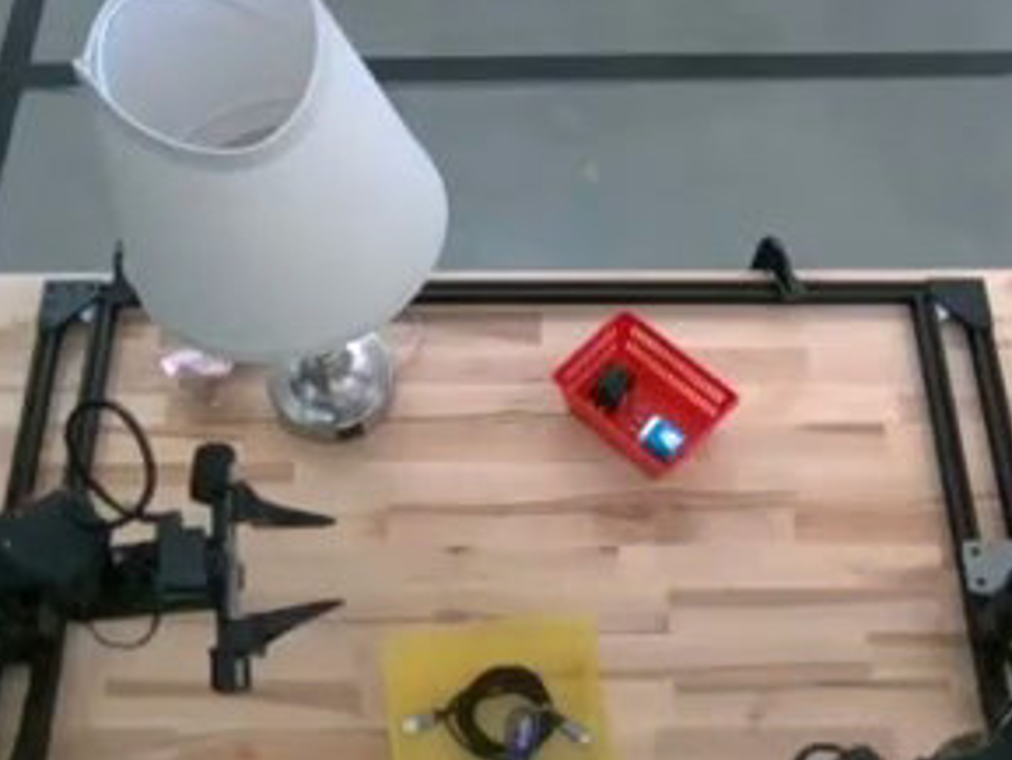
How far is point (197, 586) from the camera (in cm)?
76.6
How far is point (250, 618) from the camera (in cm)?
81.0
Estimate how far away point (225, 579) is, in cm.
83.1
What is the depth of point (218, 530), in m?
0.845
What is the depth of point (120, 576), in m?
0.815
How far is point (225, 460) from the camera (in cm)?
83.1
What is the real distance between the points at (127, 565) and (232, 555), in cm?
7.6
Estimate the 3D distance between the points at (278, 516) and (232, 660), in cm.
11.1
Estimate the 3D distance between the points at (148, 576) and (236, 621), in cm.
7.2
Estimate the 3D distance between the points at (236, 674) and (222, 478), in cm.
14.4
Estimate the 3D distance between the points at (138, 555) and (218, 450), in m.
0.096
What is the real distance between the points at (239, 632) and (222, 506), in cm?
9.9
